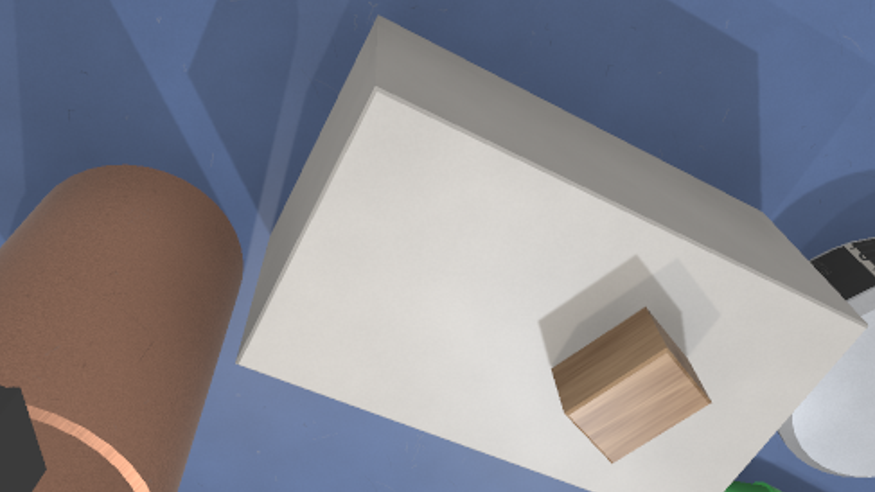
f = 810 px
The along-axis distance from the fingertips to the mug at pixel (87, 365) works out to 0.06m.
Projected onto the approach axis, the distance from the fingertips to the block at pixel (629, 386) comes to 0.08m.
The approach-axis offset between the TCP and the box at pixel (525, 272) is 0.09m.
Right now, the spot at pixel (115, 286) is 0.13m from the gripper tips.
